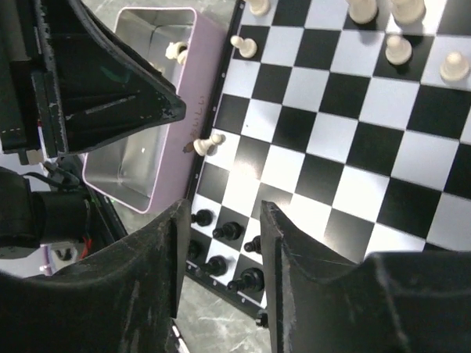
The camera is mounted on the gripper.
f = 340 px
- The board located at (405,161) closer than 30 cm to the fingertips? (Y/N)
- Y.
